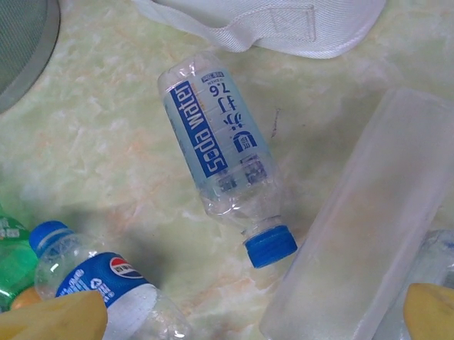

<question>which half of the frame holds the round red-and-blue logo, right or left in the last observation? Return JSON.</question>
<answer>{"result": "left"}</answer>
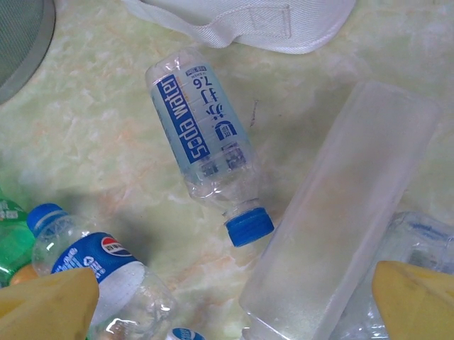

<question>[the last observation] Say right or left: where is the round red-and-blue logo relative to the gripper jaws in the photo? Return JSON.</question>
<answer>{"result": "left"}</answer>
